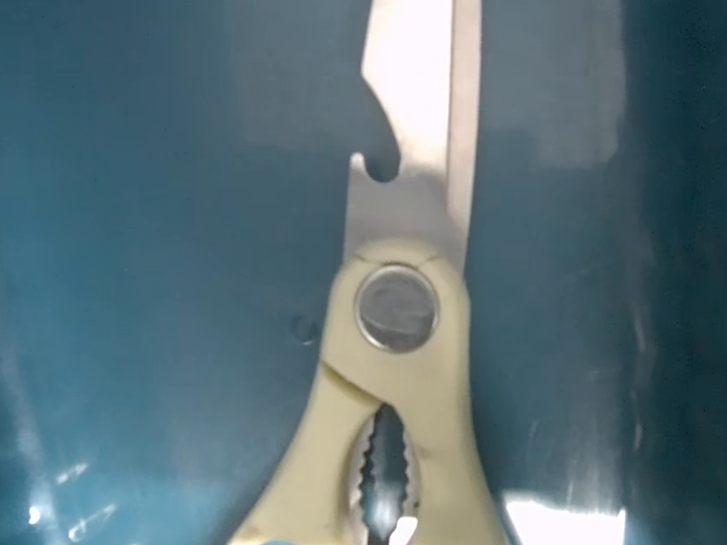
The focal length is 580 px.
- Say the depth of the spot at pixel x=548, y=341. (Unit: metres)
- 0.11 m
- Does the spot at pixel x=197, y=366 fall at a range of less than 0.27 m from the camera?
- yes
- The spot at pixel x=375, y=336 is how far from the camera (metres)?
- 0.11 m
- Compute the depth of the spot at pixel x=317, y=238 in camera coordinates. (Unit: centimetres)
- 12 cm
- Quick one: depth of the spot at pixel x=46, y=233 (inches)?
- 5 in
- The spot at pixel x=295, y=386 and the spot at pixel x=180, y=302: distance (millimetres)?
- 29 mm
